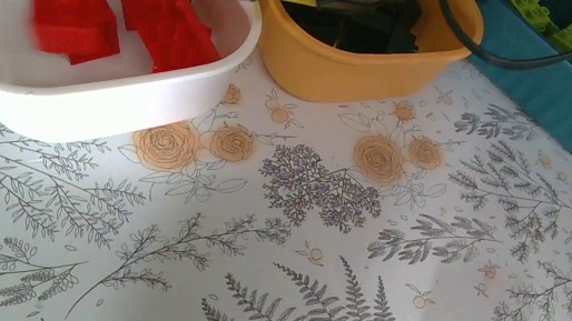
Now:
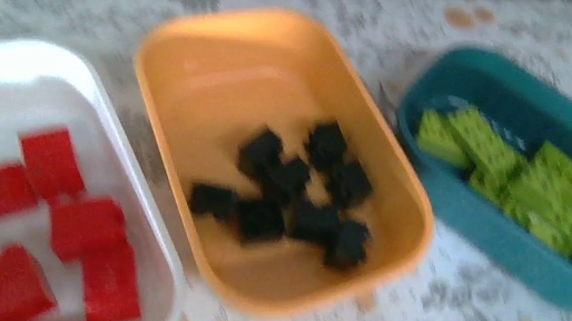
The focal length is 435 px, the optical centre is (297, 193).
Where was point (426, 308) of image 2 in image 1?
[459, 132]
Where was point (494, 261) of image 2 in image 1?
[520, 109]
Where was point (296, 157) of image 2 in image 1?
out of view
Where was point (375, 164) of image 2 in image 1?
out of view
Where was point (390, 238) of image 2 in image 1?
hidden
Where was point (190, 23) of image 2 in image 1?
out of view
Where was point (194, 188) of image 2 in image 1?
out of view
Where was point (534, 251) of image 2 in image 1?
[568, 79]
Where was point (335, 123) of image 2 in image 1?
out of view
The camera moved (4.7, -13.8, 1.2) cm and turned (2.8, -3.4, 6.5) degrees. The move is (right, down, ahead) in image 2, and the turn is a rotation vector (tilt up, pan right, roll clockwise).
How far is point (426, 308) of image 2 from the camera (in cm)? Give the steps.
Same point in image 1: (459, 132)
Lens distortion: small
Without the rotation = (459, 132) rotated by (-2.8, 3.4, -6.5) degrees = (481, 133)
Parallax in y = 133 - 308 = -175 px
Pixels from centre = 133 - 193 = -60 px
Depth = (focal length * move down - pixels from centre * move ahead) / parallax = (435 * (-13.8) - (-60) * 1.2) / (-175) = (-6003 - (-72)) / (-175) = -5931 / (-175) = 33.9 cm
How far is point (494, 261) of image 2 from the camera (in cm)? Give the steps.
Same point in image 1: (520, 109)
Lens distortion: small
Without the rotation = (520, 109) rotated by (-2.8, 3.4, -6.5) degrees = (541, 102)
Parallax in y = 102 - 261 = -159 px
Pixels from centre = 102 - 193 = -91 px
Depth = (focal length * move down - pixels from centre * move ahead) / parallax = (435 * (-13.8) - (-91) * 1.2) / (-159) = (-6003 - (-109.2)) / (-159) = -5893.8 / (-159) = 37.1 cm
